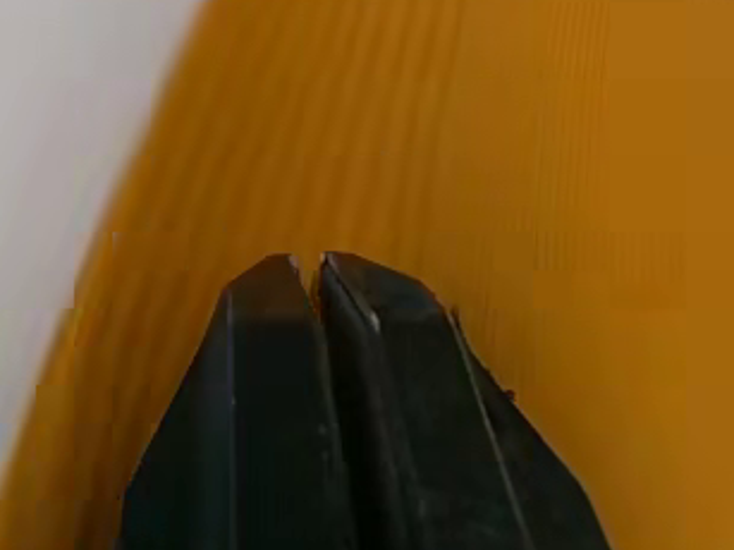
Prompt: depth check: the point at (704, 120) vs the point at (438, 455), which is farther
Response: point at (704, 120)

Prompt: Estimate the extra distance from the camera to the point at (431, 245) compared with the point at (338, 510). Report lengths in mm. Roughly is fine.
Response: 44

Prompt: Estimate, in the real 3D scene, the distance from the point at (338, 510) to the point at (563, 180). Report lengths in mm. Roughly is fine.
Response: 60

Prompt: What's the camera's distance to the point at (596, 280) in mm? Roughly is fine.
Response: 106

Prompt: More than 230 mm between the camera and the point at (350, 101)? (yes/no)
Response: No.

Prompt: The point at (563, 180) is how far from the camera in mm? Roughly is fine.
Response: 111

